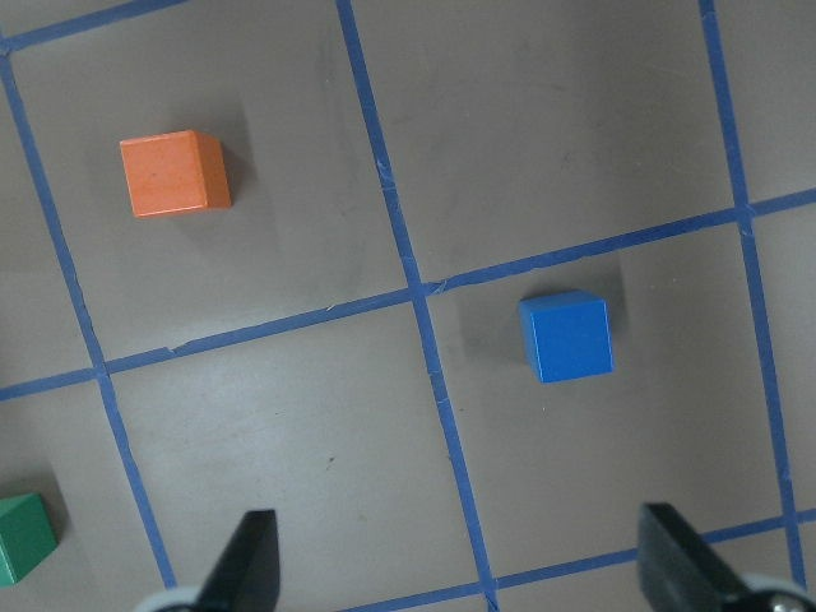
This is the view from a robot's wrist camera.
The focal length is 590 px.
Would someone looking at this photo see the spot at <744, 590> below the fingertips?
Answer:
yes
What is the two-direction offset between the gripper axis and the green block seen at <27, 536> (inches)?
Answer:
left: 11.9, then down: 5.6
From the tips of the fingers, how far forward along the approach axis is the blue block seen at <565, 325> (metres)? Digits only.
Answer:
0.225
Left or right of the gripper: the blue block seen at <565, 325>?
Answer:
right
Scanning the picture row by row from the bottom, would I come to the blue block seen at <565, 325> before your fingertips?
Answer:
no
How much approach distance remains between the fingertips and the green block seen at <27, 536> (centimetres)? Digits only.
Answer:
27.2
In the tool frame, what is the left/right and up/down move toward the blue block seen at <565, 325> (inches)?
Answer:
right: 3.4, then up: 1.0
